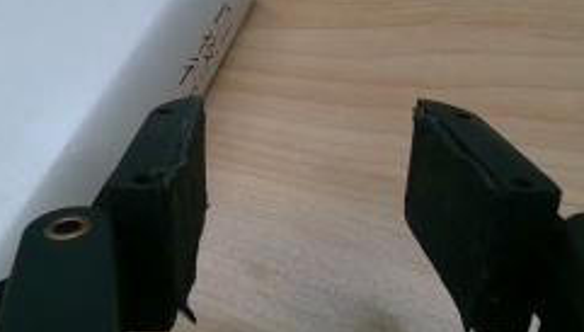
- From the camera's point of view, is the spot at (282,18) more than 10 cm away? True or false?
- True
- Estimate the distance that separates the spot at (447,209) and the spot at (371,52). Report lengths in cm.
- 10.5 cm
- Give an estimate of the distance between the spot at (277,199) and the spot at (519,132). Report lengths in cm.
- 7.6 cm
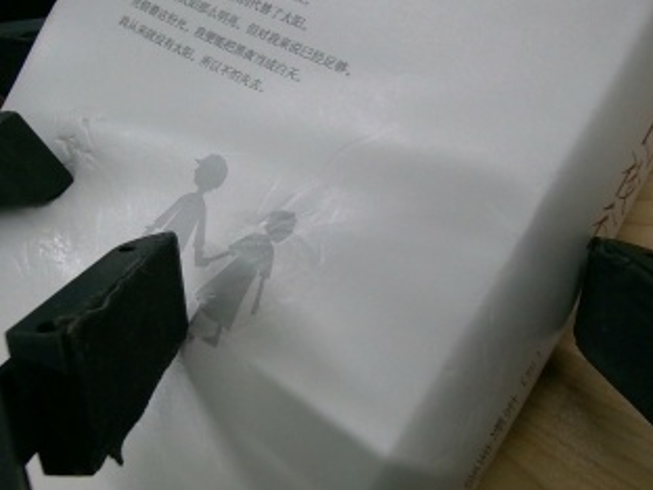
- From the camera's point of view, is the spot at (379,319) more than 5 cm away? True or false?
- True
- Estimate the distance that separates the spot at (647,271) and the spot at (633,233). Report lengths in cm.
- 5.7 cm
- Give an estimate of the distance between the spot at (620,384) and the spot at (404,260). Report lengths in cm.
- 4.3 cm
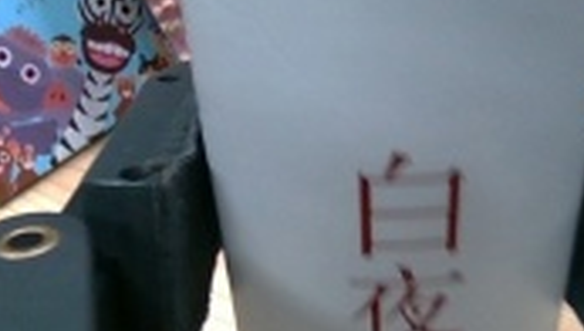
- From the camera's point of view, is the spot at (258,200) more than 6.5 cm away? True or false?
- True
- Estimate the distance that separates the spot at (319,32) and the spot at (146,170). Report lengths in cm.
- 2.6 cm
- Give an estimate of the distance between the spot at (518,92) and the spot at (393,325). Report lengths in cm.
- 3.2 cm
